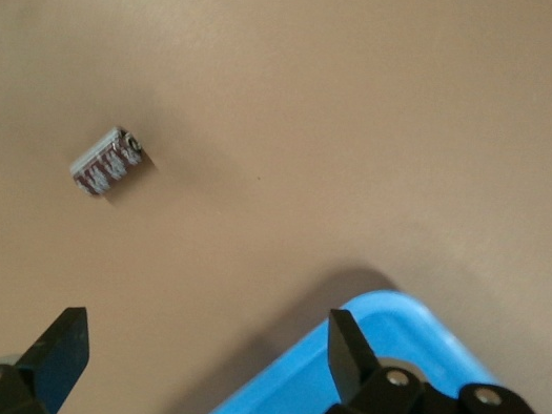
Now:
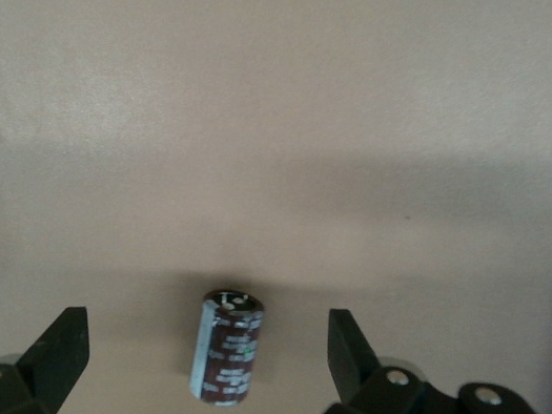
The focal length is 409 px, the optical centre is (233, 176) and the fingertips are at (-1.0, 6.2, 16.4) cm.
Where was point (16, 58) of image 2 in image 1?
out of view
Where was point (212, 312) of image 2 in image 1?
[115, 137]
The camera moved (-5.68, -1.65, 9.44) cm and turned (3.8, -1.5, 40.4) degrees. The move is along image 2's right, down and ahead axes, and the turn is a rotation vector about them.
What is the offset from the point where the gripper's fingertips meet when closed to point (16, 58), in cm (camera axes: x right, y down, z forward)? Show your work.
Same point in image 1: out of view, so can't triangulate
Depth by eye ≈ 21.2 cm
Right of the camera ≈ -11.4 cm
Down from the camera ≈ -6.2 cm
From the fingertips = (right, down, depth) - fingertips = (-11.4, -6.2, 21.2) - (-1.0, 6.2, 16.4) = (-10.4, -12.4, 4.8) cm
If I closed now, would that point be between the fingertips? no
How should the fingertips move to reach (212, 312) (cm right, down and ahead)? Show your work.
Same point in image 1: (115, 137)
Lens distortion: small
Without the rotation = (115, 137) rotated by (-3.8, 1.5, -40.4) degrees = (137, 244)
Parallax in x = 137 - 212 = -75 px
Pixels from centre = 137 - 233 = -96 px
Depth = (focal length × move right - pixels from centre × move ahead) / parallax = (409 × (-5.68) - (-96) × 9.44) / (-75) = (-2323.12 - (-906.24)) / (-75) = -1416.88 / (-75) = 18.9 cm
Right of the camera = (x - centre x) × depth / focal length = (212 - 233) × 18.9 / 409 = -1.0 cm
Down from the camera = (y - centre y) × depth / focal length = (312 - 176) × 18.9 / 409 = 6.3 cm
From the fingertips = (right, down, depth) - fingertips = (-1.0, 6.3, 18.9) - (-1.0, 6.2, 16.4) = (0.0, 0.1, 2.5) cm
If I closed now, would that point be between the fingertips? no
